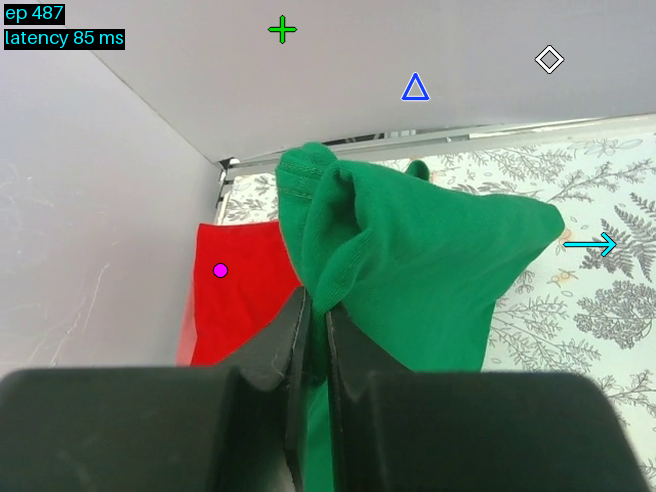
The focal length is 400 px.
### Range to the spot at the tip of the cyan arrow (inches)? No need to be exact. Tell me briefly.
Somewhere near 14 in.

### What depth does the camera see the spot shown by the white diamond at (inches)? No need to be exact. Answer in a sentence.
It's about 15 in away.

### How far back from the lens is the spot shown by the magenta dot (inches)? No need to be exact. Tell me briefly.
About 18 in.

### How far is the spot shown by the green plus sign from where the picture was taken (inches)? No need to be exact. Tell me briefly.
Depth: 16 in.

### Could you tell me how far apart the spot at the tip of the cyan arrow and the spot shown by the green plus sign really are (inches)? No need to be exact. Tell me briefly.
15 in or so.

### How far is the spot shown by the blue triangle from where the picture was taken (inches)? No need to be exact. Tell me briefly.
Roughly 18 in from the viewpoint.

